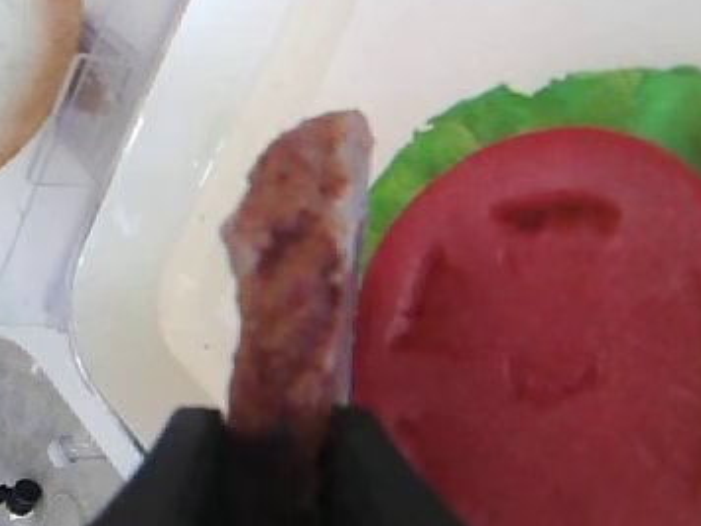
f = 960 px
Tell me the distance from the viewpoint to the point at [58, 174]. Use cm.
27.3cm.

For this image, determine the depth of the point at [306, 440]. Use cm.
11.0cm.

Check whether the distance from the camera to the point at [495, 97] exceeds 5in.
Yes.

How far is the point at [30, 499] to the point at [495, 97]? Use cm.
198.2cm.

